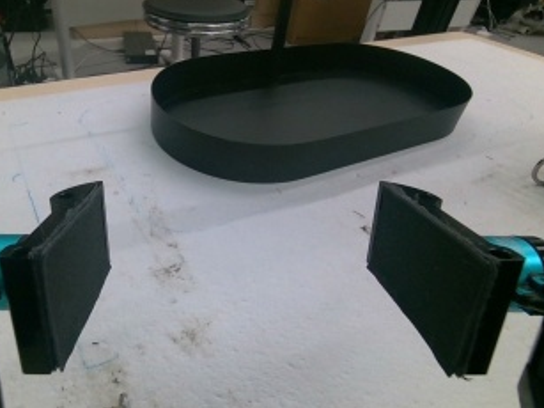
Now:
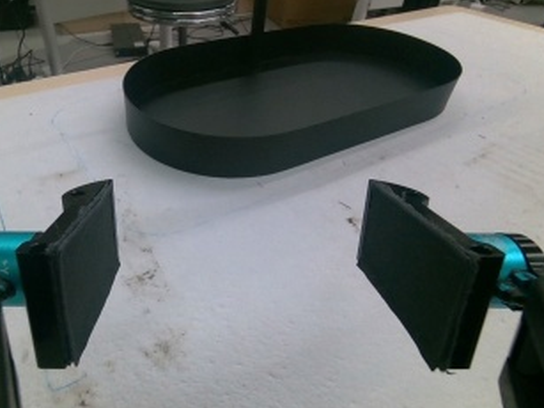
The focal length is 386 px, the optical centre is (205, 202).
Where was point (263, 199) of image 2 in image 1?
[281, 204]
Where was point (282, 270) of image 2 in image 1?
[300, 270]
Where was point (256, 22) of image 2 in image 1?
[277, 37]
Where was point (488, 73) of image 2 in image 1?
[495, 98]
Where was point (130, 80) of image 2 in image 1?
[157, 86]
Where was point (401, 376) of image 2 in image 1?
[412, 373]
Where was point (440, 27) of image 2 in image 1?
[450, 52]
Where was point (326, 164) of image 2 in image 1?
[341, 175]
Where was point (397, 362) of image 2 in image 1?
[408, 360]
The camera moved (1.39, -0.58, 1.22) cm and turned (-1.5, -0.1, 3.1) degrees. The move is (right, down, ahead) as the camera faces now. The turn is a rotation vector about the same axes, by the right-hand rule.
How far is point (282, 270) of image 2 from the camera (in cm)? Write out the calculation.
Same point in image 1: (300, 270)
Lens distortion: small
With the camera's turn undone = (300, 270) rotated by (1.5, 0.1, -3.1) degrees = (304, 254)
Disparity in x = 304 - 282 = 22 px
Pixels from centre = 304 - 205 = 99 px
Depth = (focal length * move right - pixels from centre * move ahead) / disparity = (386 * 1.39 - 99 * 1.22) / 22 = (536.54 - 120.78) / 22 = 415.76 / 22 = 18.9 cm
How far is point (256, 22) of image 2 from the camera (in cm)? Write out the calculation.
Same point in image 1: (277, 37)
Lens distortion: small
With the camera's turn undone = (277, 37) rotated by (1.5, 0.1, -3.1) degrees = (269, 21)
Disparity in x = 269 - 256 = 13 px
Pixels from centre = 269 - 205 = 64 px
Depth = (focal length * move right - pixels from centre * move ahead) / disparity = (386 * 1.39 - 64 * 1.22) / 13 = (536.54 - 78.08) / 13 = 458.46 / 13 = 35.3 cm
